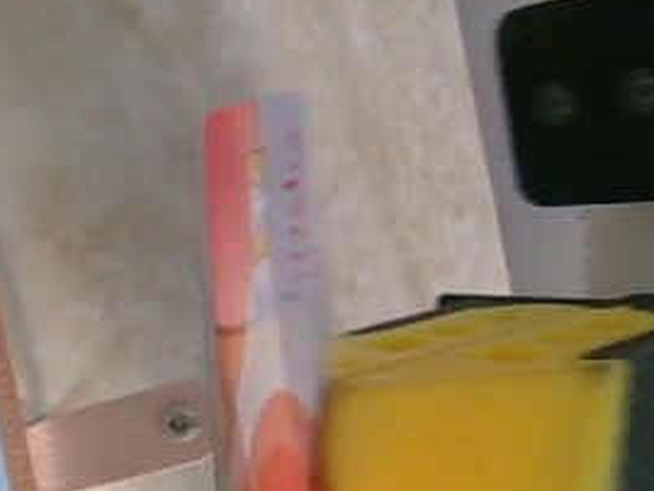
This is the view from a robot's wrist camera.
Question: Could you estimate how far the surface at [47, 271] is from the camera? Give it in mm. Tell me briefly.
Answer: The range from the camera to the surface at [47, 271] is 255 mm.

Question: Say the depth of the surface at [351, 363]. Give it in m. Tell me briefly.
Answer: The range from the camera to the surface at [351, 363] is 0.135 m.

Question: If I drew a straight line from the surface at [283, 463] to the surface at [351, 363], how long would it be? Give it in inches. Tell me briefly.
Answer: The estimated distance from the surface at [351, 363] to the surface at [283, 463] is 1.2 in.

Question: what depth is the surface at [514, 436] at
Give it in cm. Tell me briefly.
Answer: The camera sees the surface at [514, 436] at a depth of 12.0 cm.

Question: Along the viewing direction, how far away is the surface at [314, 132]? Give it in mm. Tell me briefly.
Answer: Seen from the camera, the surface at [314, 132] lies at a depth of 422 mm.

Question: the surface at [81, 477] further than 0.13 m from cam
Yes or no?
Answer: yes

